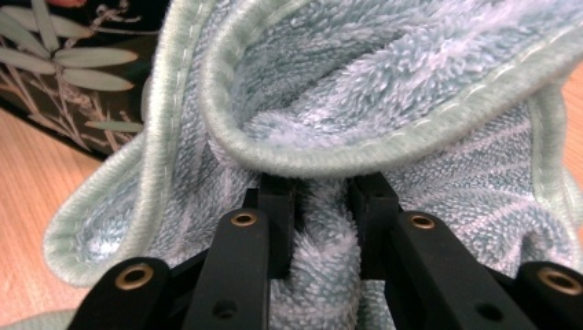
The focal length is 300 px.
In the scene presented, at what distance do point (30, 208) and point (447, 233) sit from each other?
13.8 cm

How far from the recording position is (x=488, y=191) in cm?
10.4

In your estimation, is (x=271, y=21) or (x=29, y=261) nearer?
(x=271, y=21)

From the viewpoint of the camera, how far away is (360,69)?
0.08m

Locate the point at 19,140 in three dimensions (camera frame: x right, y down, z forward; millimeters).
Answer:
(-111, -10, 122)

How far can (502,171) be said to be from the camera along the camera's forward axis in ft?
0.35

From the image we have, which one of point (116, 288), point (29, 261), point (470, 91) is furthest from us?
point (29, 261)

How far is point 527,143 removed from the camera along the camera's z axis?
0.10m

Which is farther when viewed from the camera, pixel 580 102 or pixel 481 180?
pixel 580 102

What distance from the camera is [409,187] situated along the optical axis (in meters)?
0.11

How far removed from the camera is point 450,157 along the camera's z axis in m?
0.10

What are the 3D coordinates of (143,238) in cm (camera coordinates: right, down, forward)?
(-4.4, 2.2, 9.0)

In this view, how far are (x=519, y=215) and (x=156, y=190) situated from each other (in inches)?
4.61

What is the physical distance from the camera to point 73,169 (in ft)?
0.39

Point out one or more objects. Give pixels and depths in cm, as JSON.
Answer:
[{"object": "fluffy pale-green cloth", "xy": [384, 88], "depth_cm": 8.1}]

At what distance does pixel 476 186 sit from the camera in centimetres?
10.5

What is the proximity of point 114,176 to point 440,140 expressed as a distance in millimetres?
93

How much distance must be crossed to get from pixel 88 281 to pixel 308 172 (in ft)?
0.23
